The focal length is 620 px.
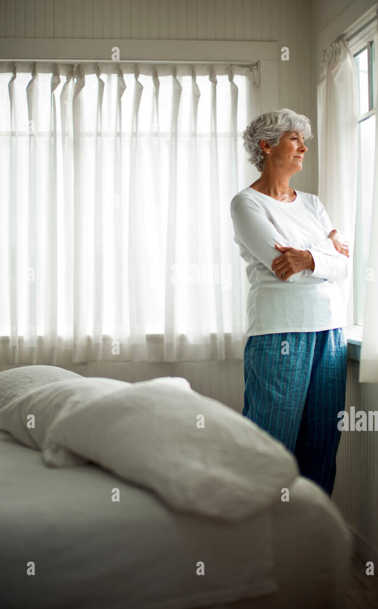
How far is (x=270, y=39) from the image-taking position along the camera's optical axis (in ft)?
9.93

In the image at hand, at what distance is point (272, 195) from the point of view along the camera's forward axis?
2299 millimetres

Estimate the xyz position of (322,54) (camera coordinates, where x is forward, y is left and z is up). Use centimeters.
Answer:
(288, -62, 116)

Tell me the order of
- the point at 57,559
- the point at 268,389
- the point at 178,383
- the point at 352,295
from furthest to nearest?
the point at 352,295
the point at 268,389
the point at 178,383
the point at 57,559

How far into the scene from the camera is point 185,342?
3029mm

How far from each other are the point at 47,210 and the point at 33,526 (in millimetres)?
2202

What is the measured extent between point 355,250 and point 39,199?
1519mm

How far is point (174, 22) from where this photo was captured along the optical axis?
298cm

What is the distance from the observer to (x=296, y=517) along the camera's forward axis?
107 cm

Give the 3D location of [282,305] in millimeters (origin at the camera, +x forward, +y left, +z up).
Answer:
(2158, -326, -4)

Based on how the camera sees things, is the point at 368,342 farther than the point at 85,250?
No

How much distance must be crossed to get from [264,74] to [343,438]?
176 cm

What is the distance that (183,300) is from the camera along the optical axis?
3.05 m

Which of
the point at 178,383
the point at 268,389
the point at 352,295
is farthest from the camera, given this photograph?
the point at 352,295

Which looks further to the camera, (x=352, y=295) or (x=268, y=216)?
(x=352, y=295)

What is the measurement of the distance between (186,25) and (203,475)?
256cm

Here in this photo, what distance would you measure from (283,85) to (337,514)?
2434mm

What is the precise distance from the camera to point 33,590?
994 mm

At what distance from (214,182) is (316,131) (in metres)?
0.56

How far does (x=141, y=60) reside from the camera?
9.79 ft

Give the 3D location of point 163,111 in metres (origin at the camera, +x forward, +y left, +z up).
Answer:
(3.07, 0.12, 0.95)

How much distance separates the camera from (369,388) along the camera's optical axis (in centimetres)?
231

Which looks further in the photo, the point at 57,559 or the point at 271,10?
the point at 271,10
